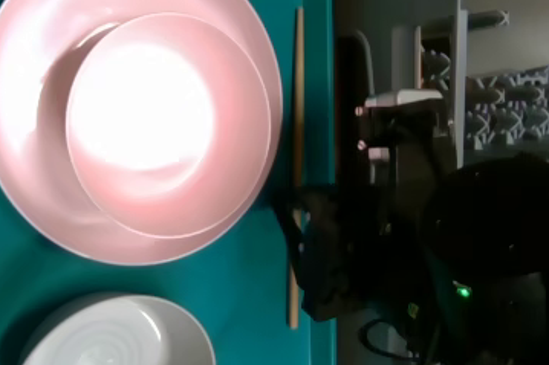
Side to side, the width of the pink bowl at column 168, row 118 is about 5 inches.
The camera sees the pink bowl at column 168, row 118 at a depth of 12 inches.
